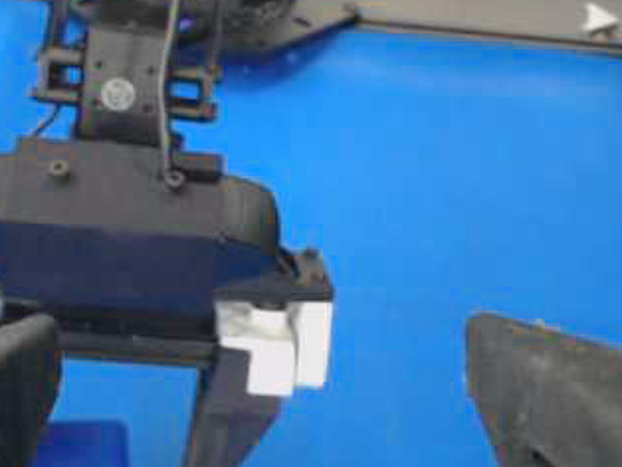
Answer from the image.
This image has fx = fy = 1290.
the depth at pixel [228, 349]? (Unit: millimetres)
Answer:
373 millimetres.
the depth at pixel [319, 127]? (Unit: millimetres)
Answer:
697 millimetres.
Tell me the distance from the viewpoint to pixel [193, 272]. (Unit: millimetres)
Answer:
344 millimetres.
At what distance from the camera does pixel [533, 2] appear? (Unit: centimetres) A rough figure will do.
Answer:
85 centimetres.
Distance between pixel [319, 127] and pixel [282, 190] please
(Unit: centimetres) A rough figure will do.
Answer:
6 centimetres.
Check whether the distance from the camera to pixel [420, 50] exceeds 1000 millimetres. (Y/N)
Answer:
N.
